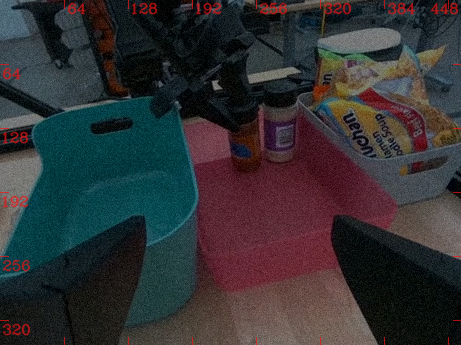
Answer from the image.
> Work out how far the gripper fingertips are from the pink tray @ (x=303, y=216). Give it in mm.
about 289 millimetres
